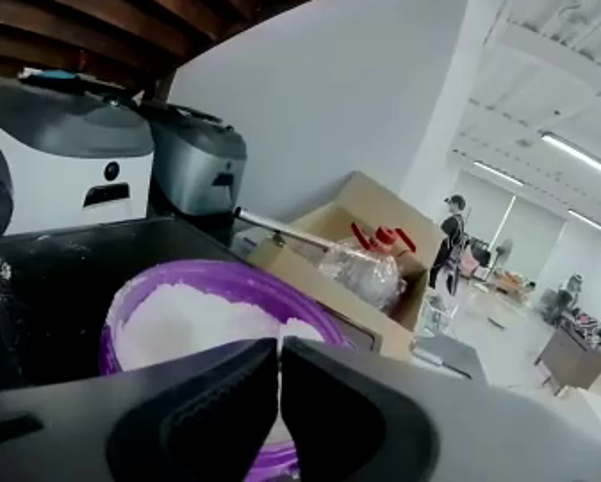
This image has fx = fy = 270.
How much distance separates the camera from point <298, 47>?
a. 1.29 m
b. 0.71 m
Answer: a
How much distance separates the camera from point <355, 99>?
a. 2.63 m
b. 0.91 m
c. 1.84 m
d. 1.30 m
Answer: d
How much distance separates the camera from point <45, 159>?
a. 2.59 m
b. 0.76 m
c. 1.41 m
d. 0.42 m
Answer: d
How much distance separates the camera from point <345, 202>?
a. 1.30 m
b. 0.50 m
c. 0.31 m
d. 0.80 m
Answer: a
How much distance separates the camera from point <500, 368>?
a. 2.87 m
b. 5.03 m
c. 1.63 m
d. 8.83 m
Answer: a
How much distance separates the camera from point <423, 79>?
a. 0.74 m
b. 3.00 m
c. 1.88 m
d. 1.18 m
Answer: d
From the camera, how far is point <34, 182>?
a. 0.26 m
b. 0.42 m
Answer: b
